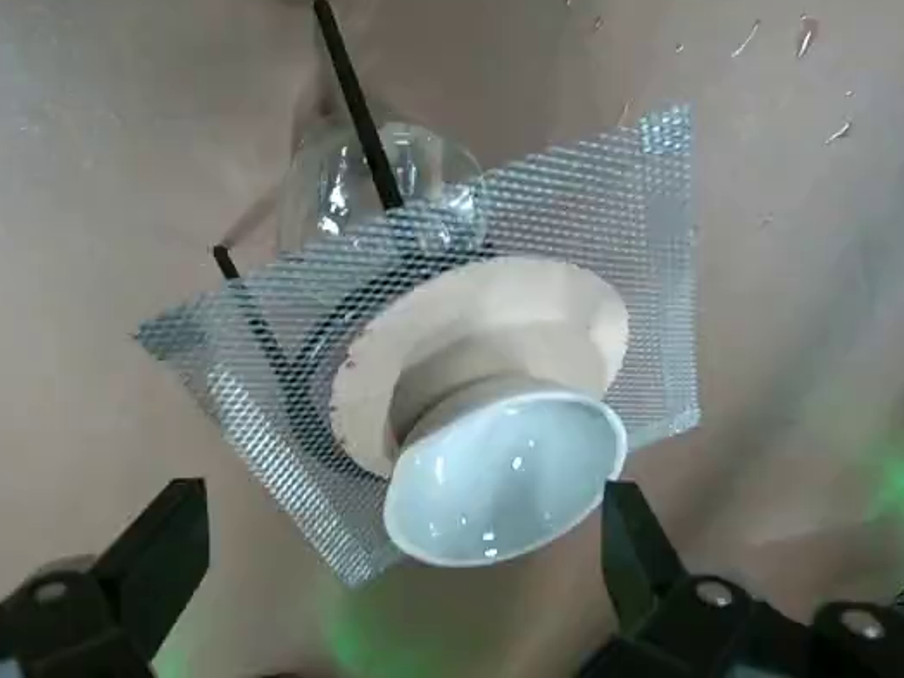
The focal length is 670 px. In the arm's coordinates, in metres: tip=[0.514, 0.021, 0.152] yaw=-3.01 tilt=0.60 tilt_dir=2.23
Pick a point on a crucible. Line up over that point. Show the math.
Crucible: at (494, 480)
Going straight down, the gripper lands at: (405, 478)
Offset right in the image ≈ 0.024 m
Offset up in the image ≈ -0.012 m
Image right, in the arm's axes = (cos(yaw), sin(yaw)) = (cos(-3.01), sin(-3.01)) = (-0.991, -0.131)
Image up, in the arm's axes = (-sin(yaw), cos(yaw)) = (0.131, -0.991)
Move = offset right · image right + offset up · image up = 0.024 · (-0.991, -0.131) + (-0.012) · (0.131, -0.991) = (-0.025, 0.009) m
New position = tip + move = (0.514, 0.021) + (-0.025, 0.009) = (0.489, 0.030) m
Distance to move = √((-0.025)² + 0.009²) = 0.027 m
Lined up before moving (within 0.02 m)? 0.027 ≥ 0.02, so no
